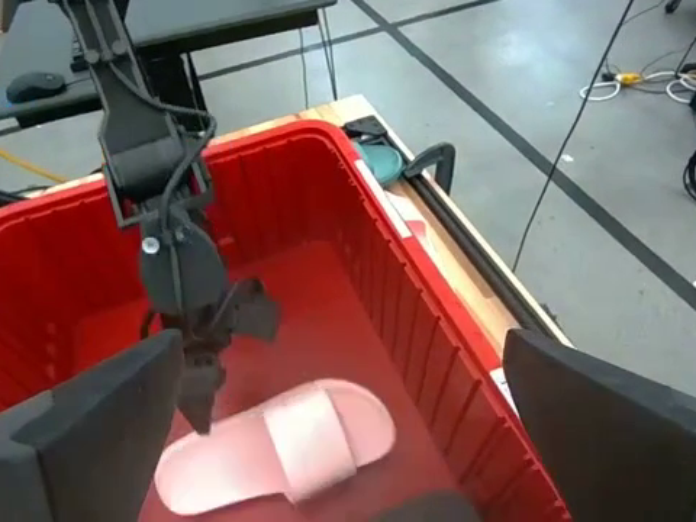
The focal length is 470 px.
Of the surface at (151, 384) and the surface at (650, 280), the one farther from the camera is the surface at (650, 280).
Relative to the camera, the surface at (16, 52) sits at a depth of 40 inches.
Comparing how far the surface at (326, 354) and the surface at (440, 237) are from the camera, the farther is the surface at (440, 237).
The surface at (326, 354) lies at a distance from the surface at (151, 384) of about 19 inches.
